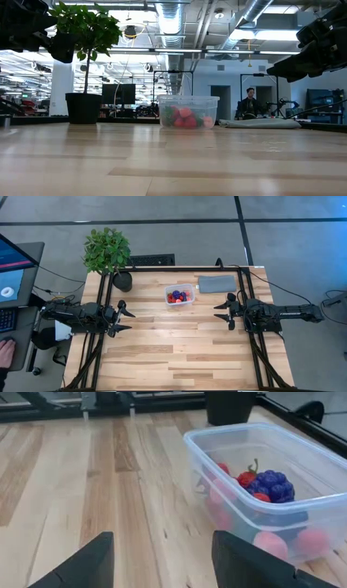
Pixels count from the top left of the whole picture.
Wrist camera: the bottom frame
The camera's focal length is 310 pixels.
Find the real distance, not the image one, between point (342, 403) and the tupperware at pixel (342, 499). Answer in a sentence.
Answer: The segment joining point (342, 403) and the tupperware at pixel (342, 499) has a length of 419.9cm.
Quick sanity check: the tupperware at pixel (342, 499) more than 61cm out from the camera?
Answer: no
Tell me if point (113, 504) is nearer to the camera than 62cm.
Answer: yes
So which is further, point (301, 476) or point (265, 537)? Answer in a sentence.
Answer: In terms of distance to the camera, between point (301, 476) and point (265, 537) the larger belongs to point (301, 476).
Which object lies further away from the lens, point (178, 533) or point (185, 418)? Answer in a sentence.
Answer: Out of point (178, 533) and point (185, 418), the one further from the camera is point (185, 418).
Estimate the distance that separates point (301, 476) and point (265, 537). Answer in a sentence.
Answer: In the real scene, point (301, 476) and point (265, 537) are separated by 13.0cm, point to point.
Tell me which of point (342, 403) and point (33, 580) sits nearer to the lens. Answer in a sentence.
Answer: Looking at point (342, 403) and point (33, 580), what sits nearer the lens is point (33, 580).
